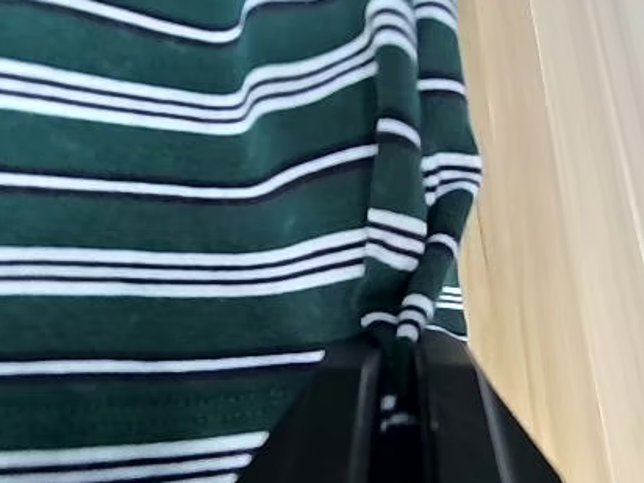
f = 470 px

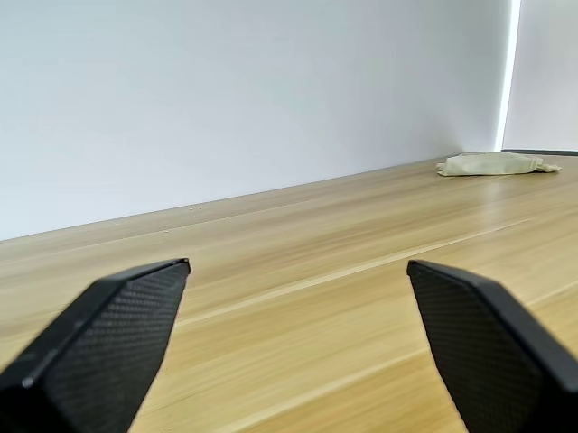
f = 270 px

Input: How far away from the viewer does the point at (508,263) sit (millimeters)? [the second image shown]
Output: 276
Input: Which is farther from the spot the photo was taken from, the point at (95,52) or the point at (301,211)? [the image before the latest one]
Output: point at (95,52)
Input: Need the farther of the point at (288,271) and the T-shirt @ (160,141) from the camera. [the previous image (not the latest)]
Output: T-shirt @ (160,141)
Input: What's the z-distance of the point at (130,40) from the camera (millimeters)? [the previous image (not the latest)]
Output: 150
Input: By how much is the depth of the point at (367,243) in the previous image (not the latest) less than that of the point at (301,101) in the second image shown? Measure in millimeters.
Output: 505
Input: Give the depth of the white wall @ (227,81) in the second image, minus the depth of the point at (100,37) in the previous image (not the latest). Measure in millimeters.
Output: 387
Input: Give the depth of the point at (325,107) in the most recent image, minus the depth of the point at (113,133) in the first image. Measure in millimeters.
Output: 486
